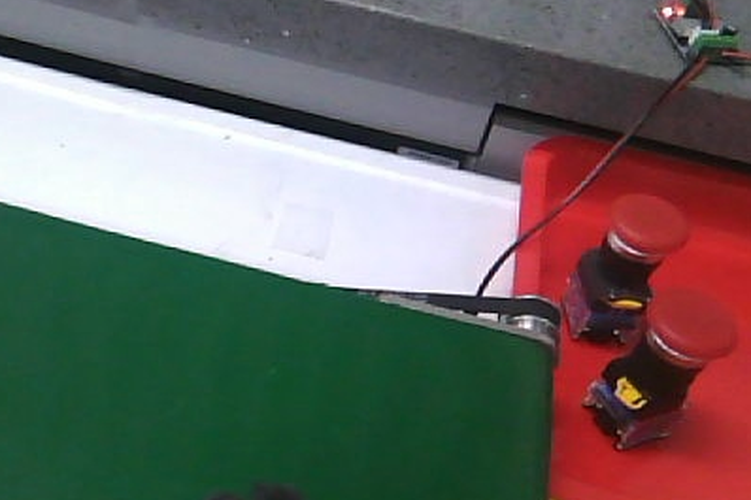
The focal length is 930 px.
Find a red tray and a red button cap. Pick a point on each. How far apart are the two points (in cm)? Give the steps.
Red tray: at (750, 478), depth ~ 43.2 cm
Red button cap: at (691, 327), depth ~ 38.9 cm
Gap in the image plane ~ 8.5 cm
Depth gap = 43.2 - 38.9 = 4.3 cm
Straight-line distance = sqrt(gap in the image plane**2 + depth gap**2) = sqrt(8.5**2 + 4.3**2) = 9.5 cm
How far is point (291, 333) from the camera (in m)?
0.38
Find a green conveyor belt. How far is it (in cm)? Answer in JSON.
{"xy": [42, 378], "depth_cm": 35.0}
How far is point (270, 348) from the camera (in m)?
0.37
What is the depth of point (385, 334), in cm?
38.0
